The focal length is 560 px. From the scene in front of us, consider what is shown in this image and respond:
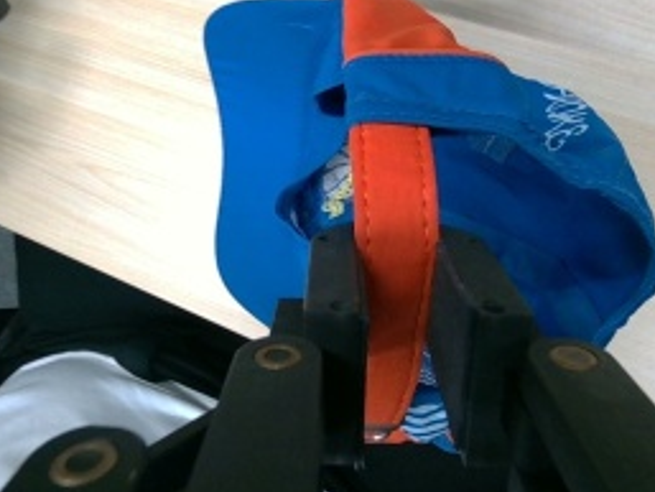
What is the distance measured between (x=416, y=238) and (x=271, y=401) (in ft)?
0.157

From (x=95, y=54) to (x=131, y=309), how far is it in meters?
0.208

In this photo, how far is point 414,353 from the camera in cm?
11.7

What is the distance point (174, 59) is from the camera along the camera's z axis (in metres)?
0.351

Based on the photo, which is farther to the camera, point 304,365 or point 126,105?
point 126,105

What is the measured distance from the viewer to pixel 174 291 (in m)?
0.377

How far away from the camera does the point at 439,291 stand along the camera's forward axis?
0.095m

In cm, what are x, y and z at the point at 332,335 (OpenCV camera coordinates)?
(0.1, 1.2, 7.8)

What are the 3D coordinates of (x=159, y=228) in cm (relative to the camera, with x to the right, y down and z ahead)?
(-11.2, -1.2, 37.4)

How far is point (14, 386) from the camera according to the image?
17.04 inches

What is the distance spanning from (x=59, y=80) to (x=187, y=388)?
24.4 centimetres

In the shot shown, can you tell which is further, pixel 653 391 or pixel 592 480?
pixel 653 391

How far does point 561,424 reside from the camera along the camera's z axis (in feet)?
0.199

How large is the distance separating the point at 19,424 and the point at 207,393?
0.421 feet

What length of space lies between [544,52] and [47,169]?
0.340 metres

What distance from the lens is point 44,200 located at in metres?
0.409

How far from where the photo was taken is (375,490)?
0.416 m

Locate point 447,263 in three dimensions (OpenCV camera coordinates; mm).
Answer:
(20, 3, 91)

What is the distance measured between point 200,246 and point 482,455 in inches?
11.90

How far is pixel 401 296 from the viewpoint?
0.109 m

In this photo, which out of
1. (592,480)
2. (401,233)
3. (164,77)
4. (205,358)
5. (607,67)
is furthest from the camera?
(205,358)

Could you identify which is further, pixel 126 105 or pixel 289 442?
pixel 126 105

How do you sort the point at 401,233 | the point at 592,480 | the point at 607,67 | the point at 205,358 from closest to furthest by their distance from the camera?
1. the point at 592,480
2. the point at 401,233
3. the point at 607,67
4. the point at 205,358
